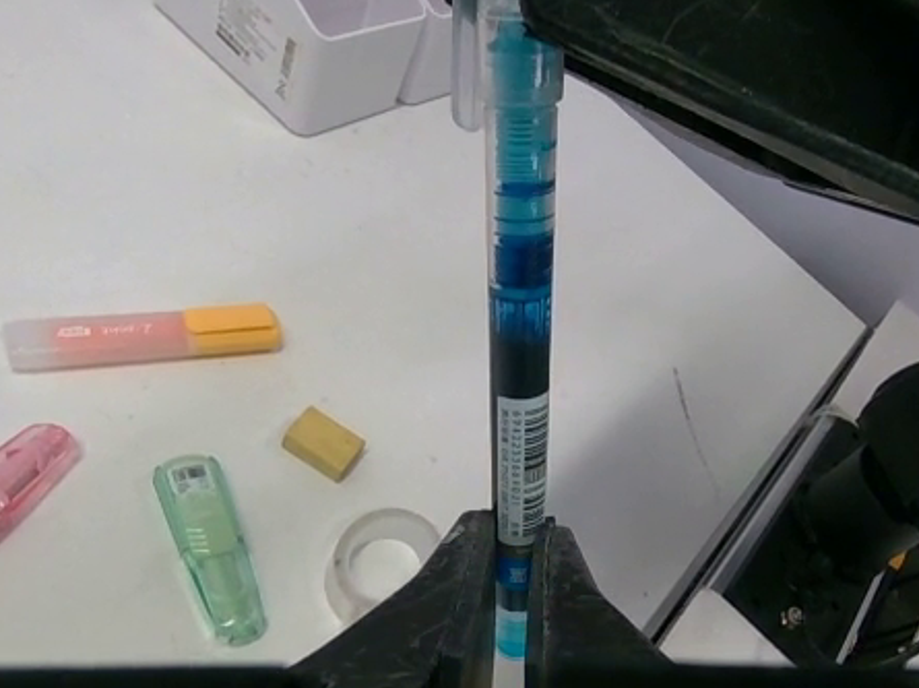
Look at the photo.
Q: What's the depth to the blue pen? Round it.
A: around 10 cm
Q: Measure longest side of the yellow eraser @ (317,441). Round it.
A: around 3 cm
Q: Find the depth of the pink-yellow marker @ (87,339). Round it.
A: around 36 cm
